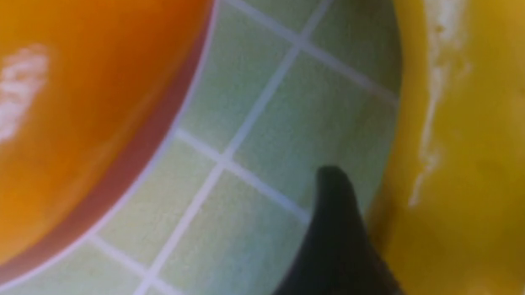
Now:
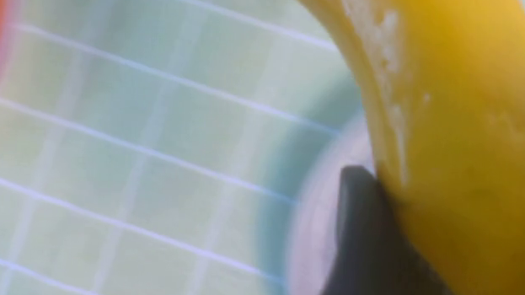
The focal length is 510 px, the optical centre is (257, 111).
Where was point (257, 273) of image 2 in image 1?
out of view
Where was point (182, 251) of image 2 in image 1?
out of view
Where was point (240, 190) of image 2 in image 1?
out of view
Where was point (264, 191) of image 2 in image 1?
out of view
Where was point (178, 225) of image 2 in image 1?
out of view
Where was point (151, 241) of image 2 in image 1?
out of view
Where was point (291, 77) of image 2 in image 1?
out of view
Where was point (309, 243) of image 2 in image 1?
out of view
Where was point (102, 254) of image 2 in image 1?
out of view
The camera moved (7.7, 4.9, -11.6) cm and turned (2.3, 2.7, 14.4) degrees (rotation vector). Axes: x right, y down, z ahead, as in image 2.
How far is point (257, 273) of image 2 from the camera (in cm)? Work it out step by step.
Match in image 1: out of view, so can't triangulate
Estimated depth ≈ 26.6 cm
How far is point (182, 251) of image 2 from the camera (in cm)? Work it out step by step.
Match in image 1: out of view, so can't triangulate
Estimated depth ≈ 27.2 cm
